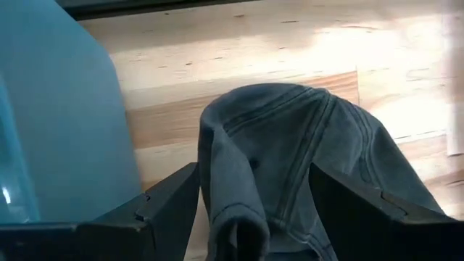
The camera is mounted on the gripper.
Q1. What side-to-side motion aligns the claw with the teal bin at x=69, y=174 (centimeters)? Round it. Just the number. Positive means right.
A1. -7

